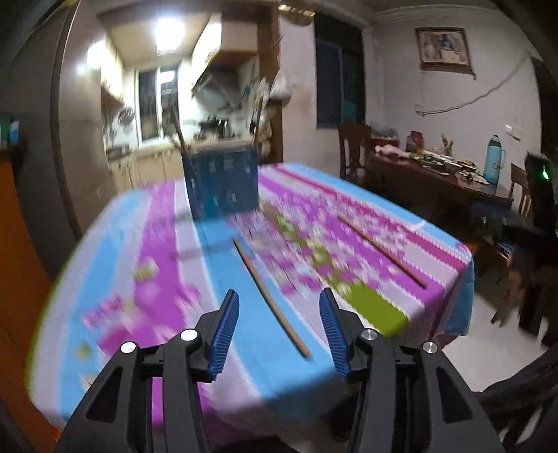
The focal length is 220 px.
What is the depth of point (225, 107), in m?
2.30
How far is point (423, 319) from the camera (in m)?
0.22
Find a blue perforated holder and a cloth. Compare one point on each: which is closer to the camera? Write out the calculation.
Blue perforated holder: pixel (221, 178), depth ≈ 39.4 cm
Cloth: pixel (146, 271), depth ≈ 28.4 cm
Compare the depths: 28.4 < 39.4
Answer: cloth
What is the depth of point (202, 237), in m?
0.37
